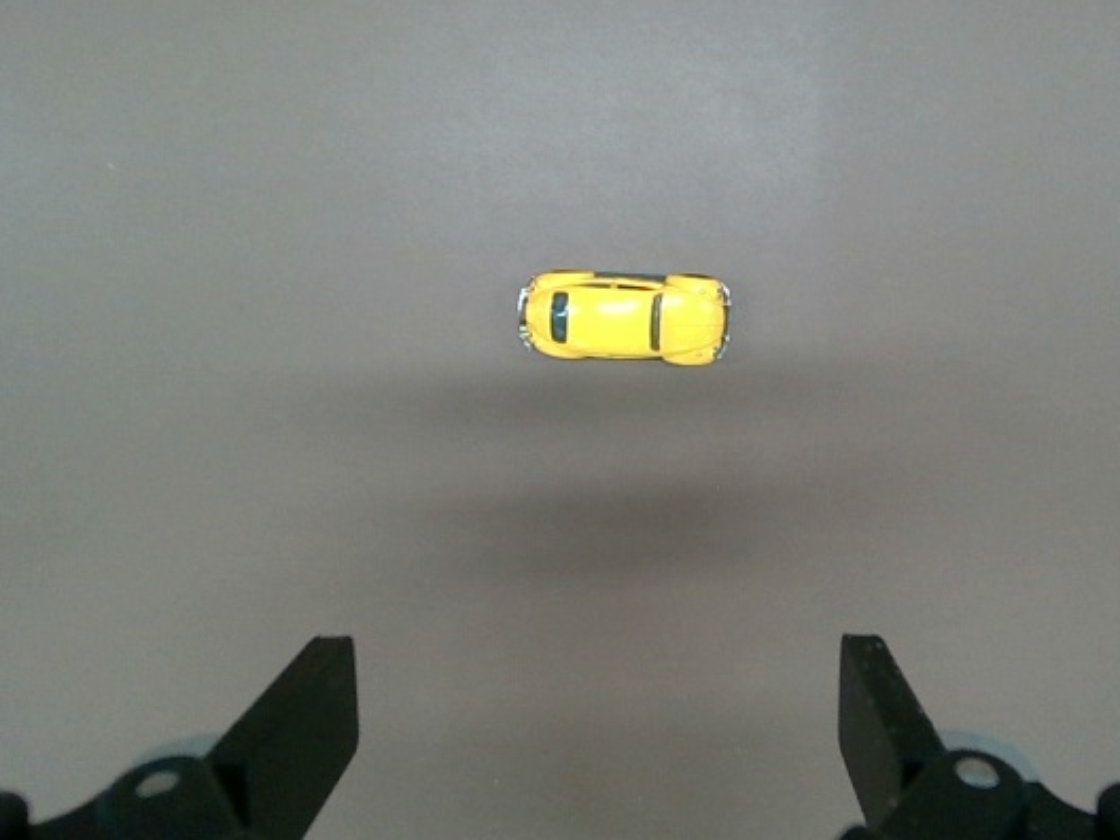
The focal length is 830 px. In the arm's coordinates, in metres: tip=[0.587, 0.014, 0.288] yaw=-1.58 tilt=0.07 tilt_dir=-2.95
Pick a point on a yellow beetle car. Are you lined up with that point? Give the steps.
Yellow beetle car: pixel (575, 312)
Going straight down, the gripper lands at: (625, 371)
Gap right in the picture ≈ -0.023 m
Gap up in the picture ≈ 0.037 m
Picture right, in the arm's axes = (cos(yaw), sin(yaw)) = (cos(-1.58), sin(-1.58)) = (-0.009, -1.000)
Picture up, in the arm's axes = (-sin(yaw), cos(yaw)) = (1.000, -0.009)
Move = gap right · picture right + gap up · picture up = -0.023 · (-0.009, -1.000) + 0.037 · (1.000, -0.009) = (0.037, 0.023) m
Goal = tip + move = (0.587, 0.014) + (0.037, 0.023) = (0.624, 0.037) m
Length of the move = √(0.037² + 0.023²) = 0.044 m
Lined up (within 0.02 m)? 0.044 ≥ 0.02, so no
